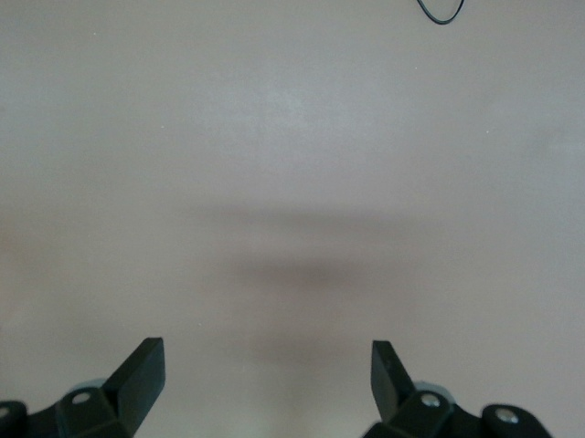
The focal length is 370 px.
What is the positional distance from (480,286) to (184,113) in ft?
1.829

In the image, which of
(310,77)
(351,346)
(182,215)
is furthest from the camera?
(351,346)

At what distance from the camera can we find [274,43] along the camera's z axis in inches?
21.33

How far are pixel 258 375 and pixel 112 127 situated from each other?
0.476 meters

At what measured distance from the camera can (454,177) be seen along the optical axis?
22.82 inches

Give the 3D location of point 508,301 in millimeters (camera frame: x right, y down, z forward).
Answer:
(355, 144, 616)

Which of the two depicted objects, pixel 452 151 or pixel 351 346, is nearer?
pixel 452 151

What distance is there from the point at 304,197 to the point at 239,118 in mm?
160

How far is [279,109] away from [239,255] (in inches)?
9.52

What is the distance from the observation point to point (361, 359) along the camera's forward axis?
2.103 ft

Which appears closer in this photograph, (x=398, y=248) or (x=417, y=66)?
(x=417, y=66)

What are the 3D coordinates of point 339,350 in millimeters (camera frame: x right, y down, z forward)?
(72, 235, 633)

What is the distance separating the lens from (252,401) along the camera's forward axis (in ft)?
2.110

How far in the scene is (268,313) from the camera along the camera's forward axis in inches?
24.31

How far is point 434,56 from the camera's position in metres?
0.549

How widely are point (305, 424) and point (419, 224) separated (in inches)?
16.06

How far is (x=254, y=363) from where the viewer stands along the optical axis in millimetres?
632

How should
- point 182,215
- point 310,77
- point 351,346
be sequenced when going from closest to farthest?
point 310,77 → point 182,215 → point 351,346

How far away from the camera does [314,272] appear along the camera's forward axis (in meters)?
0.607

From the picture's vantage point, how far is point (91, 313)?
0.619 meters

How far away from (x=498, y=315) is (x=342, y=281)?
27.3 centimetres

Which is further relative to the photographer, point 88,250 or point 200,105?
point 88,250

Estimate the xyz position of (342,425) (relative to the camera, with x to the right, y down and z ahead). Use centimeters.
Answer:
(7.9, 37.7, 65.5)
